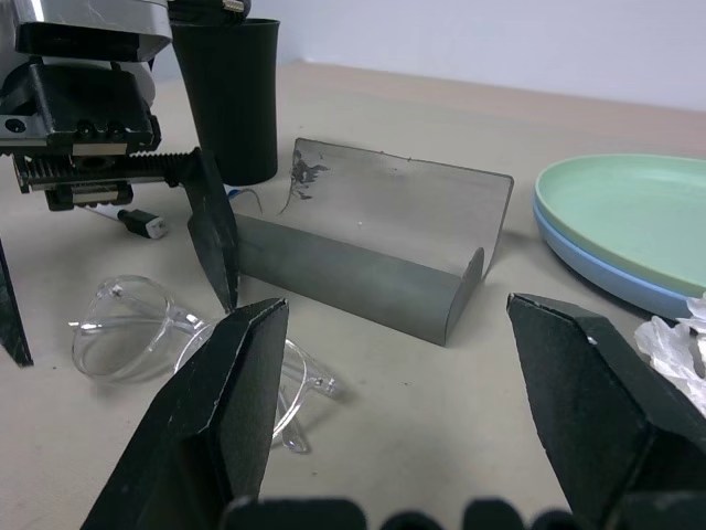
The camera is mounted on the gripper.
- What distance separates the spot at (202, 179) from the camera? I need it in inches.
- 8.1 in
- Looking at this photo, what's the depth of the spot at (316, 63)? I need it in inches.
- 30.4 in
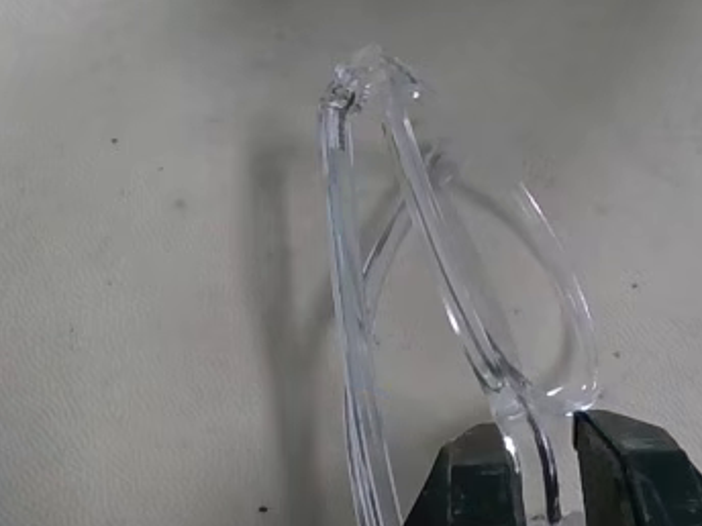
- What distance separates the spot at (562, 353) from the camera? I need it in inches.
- 4.9 in
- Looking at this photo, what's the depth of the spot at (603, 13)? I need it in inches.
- 6.2 in
